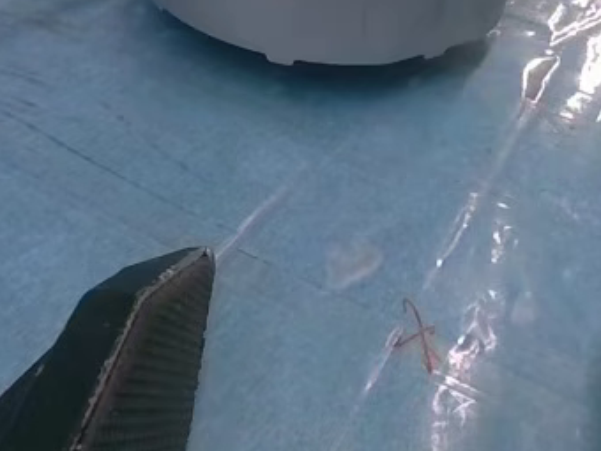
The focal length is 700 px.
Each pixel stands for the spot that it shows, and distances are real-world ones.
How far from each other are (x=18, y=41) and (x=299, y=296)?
9.3 cm

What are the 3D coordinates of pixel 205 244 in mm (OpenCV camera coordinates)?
(-16, 3, 120)

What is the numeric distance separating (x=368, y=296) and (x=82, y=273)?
46mm

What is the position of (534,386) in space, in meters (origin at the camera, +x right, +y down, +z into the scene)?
(0.036, 0.025, 0.105)

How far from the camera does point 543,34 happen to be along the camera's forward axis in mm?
185

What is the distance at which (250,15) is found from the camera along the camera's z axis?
0.147 m

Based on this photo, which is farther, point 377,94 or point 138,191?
point 377,94

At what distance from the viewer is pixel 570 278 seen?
4.75 inches

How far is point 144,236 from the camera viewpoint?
120mm

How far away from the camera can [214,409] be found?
98mm

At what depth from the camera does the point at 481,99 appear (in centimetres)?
15.9

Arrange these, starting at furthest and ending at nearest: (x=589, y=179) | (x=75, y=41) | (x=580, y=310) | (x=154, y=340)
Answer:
(x=75, y=41) → (x=589, y=179) → (x=580, y=310) → (x=154, y=340)

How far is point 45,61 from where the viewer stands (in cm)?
15.4

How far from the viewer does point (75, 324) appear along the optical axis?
0.078 meters

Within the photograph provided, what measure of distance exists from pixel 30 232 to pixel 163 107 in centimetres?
4.1

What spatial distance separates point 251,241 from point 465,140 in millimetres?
55

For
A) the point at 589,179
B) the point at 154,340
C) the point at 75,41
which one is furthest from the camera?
the point at 75,41

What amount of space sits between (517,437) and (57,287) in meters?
0.073

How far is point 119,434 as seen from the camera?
7.0 cm

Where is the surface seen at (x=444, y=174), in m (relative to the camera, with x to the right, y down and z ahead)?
(0.029, -0.010, 0.139)

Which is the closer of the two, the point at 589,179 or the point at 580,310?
the point at 580,310

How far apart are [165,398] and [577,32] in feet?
0.517
